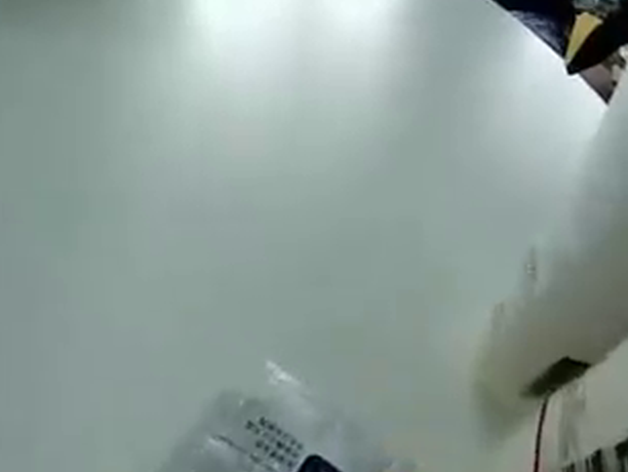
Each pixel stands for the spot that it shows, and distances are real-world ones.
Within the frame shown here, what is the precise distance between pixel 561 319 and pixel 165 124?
0.696 ft

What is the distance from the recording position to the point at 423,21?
390mm

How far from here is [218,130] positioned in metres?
0.226

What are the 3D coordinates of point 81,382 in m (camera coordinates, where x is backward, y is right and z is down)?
(-0.127, -0.079, 0.050)

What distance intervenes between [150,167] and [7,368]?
4.64 inches

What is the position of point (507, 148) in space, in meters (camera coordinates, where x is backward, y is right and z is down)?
(-0.248, 0.122, -0.056)

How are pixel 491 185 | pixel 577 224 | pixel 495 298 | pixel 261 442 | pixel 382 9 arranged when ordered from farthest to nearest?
pixel 382 9, pixel 491 185, pixel 495 298, pixel 261 442, pixel 577 224

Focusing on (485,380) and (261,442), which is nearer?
(261,442)

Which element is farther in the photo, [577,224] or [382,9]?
[382,9]

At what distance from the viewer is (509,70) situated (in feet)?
1.105

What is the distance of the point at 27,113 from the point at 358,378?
0.851ft

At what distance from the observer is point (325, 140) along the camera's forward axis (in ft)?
0.746

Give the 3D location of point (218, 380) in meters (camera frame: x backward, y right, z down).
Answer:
(-0.135, -0.031, 0.048)

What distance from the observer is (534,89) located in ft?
1.055

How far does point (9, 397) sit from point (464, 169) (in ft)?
0.780

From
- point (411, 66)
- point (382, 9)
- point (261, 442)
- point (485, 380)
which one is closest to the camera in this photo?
point (261, 442)

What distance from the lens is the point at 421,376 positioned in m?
0.144

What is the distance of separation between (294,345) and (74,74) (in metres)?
0.261

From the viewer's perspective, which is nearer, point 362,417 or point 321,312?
point 362,417

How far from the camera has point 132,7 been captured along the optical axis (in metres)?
0.375

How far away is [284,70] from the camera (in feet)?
0.917

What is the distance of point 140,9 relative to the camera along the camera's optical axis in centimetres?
36.8

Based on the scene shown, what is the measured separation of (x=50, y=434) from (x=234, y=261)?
0.313 feet
